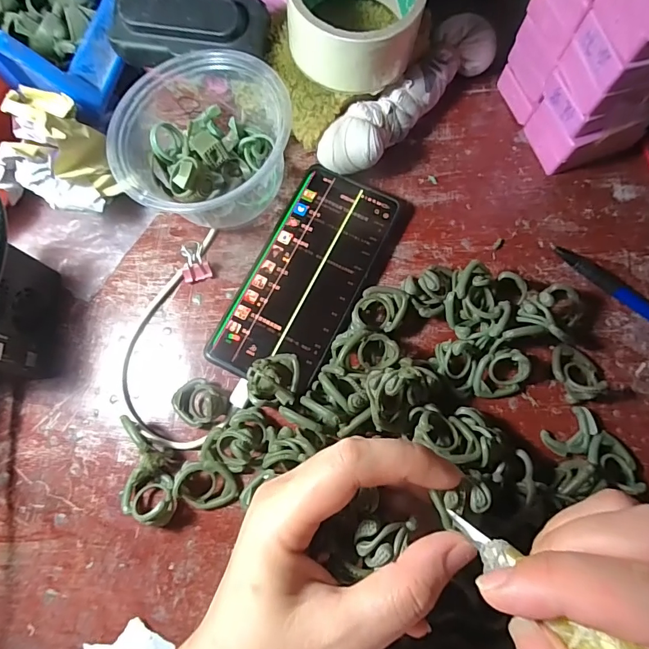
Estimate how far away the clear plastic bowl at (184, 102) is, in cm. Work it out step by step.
Edges: (105, 137), (290, 137)
True size across the line of sight ≈ 12.6 cm
Apparent size = 290 - 105 = 185 px
Focal length ≈ 420 px
Depth = focal length × true size / apparent size = 420 × 12.6 / 185 = 28.6 cm
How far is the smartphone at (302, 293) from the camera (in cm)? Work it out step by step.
Edges: (355, 181), (241, 377)
True size across the line of sight ≈ 15.8 cm
Apparent size = √((355 - 241)² + (377 - 181)²) = 227 px
Depth = focal length × true size / apparent size = 420 × 15.8 / 227 = 29.2 cm
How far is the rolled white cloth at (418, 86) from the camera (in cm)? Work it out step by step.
Edges: (323, 166), (490, 23)
True size across the line of sight ≈ 16.1 cm
Apparent size = √((490 - 323)² + (166 - 23)²) = 220 px
Depth = focal length × true size / apparent size = 420 × 16.1 / 220 = 30.7 cm
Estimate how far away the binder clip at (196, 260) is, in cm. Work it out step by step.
Edges: (194, 242), (194, 283)
True size across the line of sight ≈ 2.9 cm
Apparent size = 283 - 242 = 41 px
Depth = focal length × true size / apparent size = 420 × 2.9 / 41 = 29.7 cm
